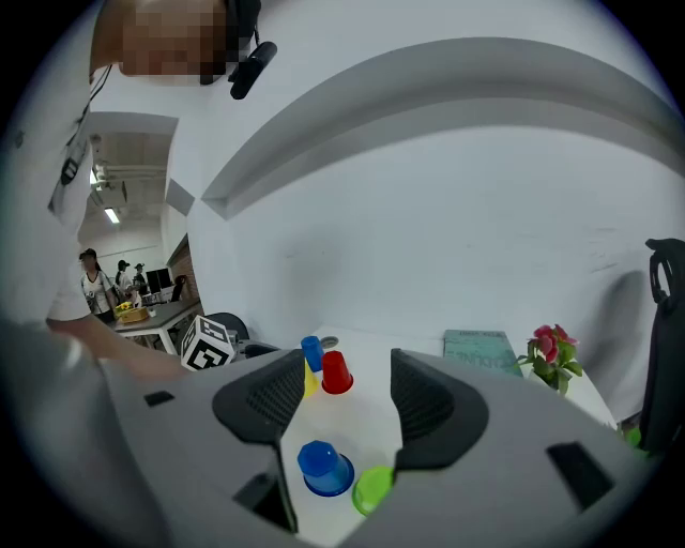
the surface at x=380, y=131 depth estimate: 15 inches
est. distance the surface at x=325, y=375 to the surface at x=386, y=358: 7 inches
the surface at x=231, y=162 camera depth: 20 inches
